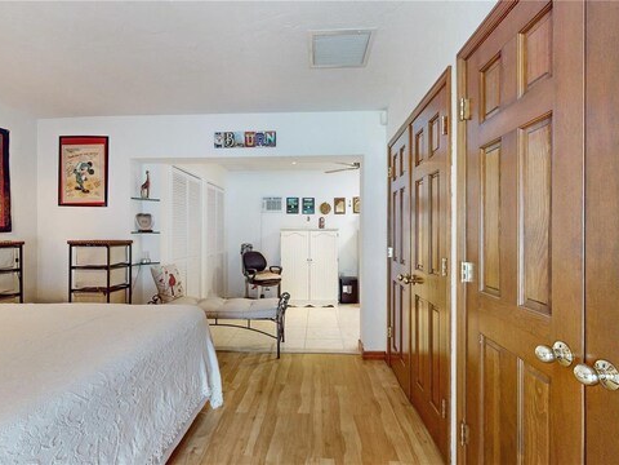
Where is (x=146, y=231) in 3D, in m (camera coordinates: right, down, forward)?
(-1.81, -0.01, 3.63)

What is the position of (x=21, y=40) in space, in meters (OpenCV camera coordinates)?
(-1.83, -1.21, 2.05)

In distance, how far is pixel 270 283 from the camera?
17.0 ft

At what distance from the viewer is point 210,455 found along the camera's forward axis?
187 cm

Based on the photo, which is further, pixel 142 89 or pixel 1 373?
pixel 142 89

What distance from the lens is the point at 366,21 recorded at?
1.92 metres

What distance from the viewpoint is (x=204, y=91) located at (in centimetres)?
283

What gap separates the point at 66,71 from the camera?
2.47 meters

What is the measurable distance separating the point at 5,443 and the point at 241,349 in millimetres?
2811

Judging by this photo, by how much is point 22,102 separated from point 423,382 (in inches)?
163

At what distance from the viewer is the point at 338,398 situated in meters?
2.53

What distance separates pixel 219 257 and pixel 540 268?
5.33 meters

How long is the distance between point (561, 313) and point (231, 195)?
5.77 metres

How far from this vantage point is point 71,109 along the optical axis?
322cm

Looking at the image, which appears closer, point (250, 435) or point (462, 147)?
point (462, 147)

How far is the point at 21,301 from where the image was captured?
291 cm

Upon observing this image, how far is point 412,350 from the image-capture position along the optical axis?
2.41 metres

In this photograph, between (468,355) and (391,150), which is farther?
(391,150)

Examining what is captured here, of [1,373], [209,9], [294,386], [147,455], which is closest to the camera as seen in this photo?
[1,373]

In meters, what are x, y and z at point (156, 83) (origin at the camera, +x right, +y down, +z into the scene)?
(-1.26, -1.22, 2.69)

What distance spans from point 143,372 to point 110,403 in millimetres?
244

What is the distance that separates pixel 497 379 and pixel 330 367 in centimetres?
203

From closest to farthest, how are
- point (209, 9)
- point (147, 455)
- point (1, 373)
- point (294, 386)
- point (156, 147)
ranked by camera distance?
1. point (1, 373)
2. point (147, 455)
3. point (209, 9)
4. point (294, 386)
5. point (156, 147)
